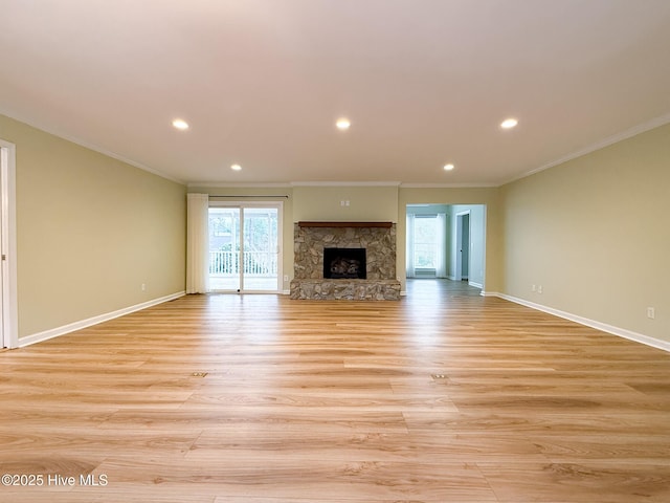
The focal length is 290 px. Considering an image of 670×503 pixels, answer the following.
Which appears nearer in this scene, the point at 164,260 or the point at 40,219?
the point at 40,219

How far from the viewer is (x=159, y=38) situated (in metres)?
1.79

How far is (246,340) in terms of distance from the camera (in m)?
3.21

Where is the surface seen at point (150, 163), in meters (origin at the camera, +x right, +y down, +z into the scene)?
(-3.07, -1.45, 4.74)

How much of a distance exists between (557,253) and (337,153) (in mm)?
3768

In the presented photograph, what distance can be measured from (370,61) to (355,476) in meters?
2.48

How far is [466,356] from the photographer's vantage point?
109 inches

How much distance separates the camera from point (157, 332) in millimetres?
3471

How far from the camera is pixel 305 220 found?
6.16 metres

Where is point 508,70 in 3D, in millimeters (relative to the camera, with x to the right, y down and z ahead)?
(1281, -1336, 2109)

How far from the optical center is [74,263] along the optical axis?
3.53m

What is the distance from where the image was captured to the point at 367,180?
19.3 ft

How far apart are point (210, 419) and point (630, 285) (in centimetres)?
456

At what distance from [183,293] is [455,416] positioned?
19.4 ft

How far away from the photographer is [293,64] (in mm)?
2057

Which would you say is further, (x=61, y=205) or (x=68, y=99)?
(x=61, y=205)

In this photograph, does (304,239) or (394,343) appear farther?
(304,239)

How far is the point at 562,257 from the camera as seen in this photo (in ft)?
14.4

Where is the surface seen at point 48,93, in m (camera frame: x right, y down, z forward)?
(-2.49, -1.37, 2.48)

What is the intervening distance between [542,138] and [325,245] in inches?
160

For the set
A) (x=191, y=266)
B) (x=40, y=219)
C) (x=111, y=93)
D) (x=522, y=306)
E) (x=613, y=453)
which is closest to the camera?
(x=613, y=453)

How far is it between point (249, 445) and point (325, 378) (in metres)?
0.85

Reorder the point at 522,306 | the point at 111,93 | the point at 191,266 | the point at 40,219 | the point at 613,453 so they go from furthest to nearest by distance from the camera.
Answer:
the point at 191,266 → the point at 522,306 → the point at 40,219 → the point at 111,93 → the point at 613,453
